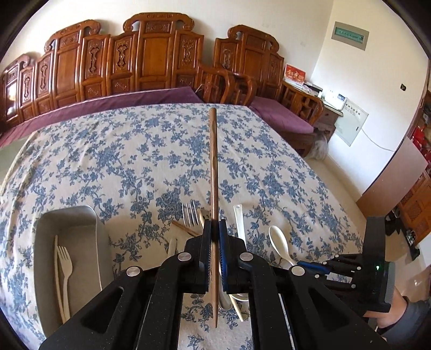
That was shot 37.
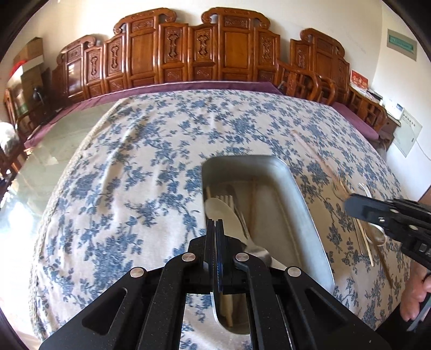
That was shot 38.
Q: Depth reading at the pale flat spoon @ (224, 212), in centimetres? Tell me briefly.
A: 20.1 centimeters.
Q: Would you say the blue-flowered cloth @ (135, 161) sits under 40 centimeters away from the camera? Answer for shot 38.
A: yes
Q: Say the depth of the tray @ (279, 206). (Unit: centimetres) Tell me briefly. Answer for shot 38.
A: Roughly 23.5 centimeters.
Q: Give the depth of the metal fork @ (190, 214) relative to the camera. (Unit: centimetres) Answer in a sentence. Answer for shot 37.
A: The camera is 27.3 centimeters from the metal fork @ (190, 214).
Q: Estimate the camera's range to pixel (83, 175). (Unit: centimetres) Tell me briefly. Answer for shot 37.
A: Looks like 26.6 centimeters.
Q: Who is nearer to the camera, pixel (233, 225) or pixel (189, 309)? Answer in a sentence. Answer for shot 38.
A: The closer one is pixel (189, 309).
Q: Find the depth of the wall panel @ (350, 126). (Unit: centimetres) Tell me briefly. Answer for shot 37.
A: Approximately 116.5 centimeters.
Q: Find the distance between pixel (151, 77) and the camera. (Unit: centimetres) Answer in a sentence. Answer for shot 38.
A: It's roughly 99.6 centimeters from the lens.
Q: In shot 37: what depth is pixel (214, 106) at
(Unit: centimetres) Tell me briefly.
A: Maybe 62.4 centimeters.
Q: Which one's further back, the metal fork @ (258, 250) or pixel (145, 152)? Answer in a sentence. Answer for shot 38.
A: The more distant is pixel (145, 152).
